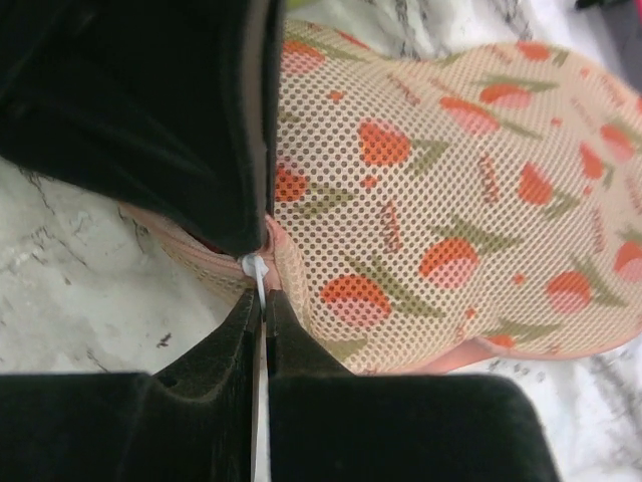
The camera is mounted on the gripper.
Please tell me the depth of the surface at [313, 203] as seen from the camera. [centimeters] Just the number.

16.5

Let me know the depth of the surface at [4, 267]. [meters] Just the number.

0.186

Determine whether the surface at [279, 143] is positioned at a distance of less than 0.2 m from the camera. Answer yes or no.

Yes

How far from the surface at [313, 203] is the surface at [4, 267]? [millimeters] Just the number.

146

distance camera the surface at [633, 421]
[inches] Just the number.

12.2

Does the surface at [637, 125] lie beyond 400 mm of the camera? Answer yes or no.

No

